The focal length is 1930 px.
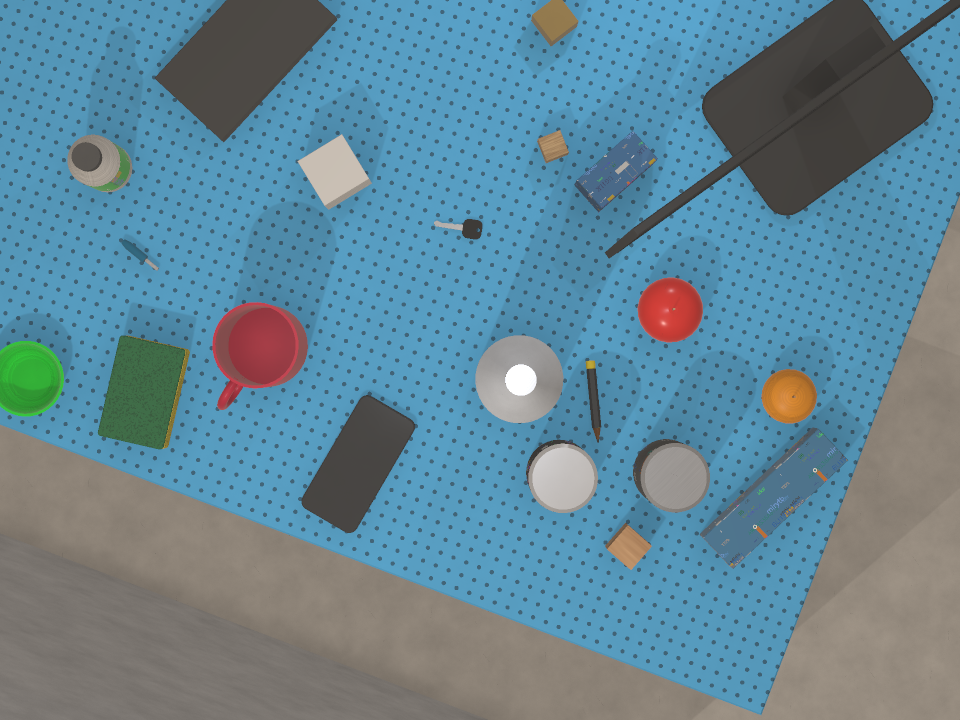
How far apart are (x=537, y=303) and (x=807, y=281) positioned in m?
0.30

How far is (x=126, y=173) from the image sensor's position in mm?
2130

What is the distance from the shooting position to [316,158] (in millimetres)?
2100

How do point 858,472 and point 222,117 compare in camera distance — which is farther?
point 858,472

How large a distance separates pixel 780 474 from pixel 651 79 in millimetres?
463

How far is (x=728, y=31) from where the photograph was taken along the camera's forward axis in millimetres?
2157

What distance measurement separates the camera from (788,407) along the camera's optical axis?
82.81 inches

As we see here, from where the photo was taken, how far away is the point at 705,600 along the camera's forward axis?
215.7 cm

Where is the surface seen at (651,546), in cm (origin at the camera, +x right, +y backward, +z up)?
(18.9, -212.2, -20.5)

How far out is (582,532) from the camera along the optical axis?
215.7 cm

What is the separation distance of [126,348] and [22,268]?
0.16 metres

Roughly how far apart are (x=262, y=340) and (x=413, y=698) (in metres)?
1.03

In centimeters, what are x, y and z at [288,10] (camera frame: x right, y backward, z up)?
(-21.2, -213.7, 38.8)

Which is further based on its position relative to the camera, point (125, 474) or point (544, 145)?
point (125, 474)

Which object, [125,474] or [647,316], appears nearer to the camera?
[647,316]

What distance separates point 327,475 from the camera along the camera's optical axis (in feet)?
7.05

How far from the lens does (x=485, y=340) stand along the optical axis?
2.16 m
